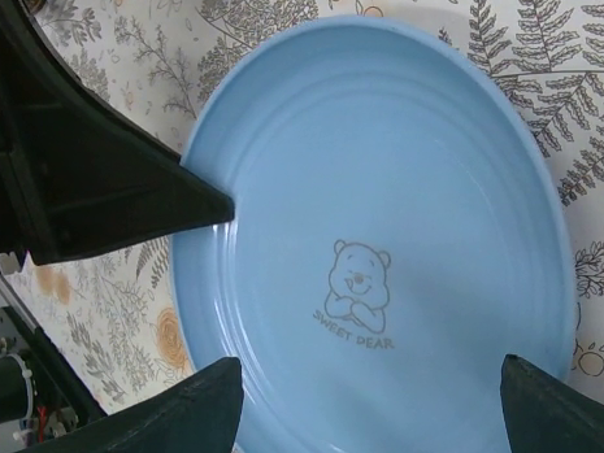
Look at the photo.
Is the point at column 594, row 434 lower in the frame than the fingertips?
Yes.

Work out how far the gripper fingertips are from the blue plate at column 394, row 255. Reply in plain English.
The blue plate at column 394, row 255 lies roughly 2.6 in from the fingertips.

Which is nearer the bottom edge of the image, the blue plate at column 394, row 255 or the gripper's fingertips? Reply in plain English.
The gripper's fingertips are nearer the bottom of the image than the blue plate at column 394, row 255.

